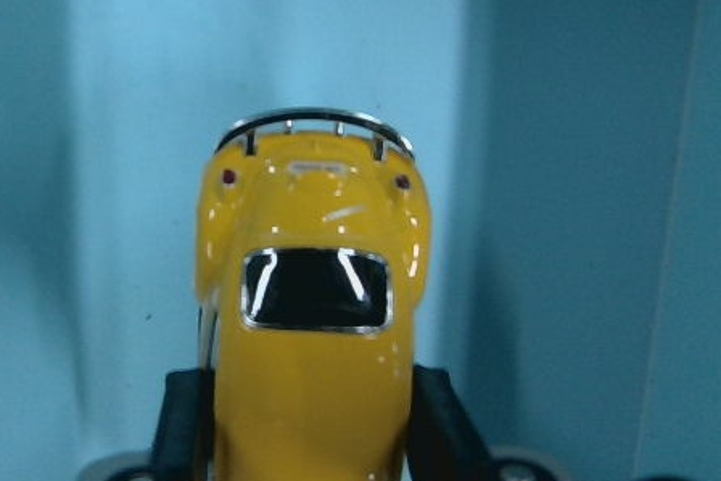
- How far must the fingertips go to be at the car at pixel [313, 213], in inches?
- ~1.9 in
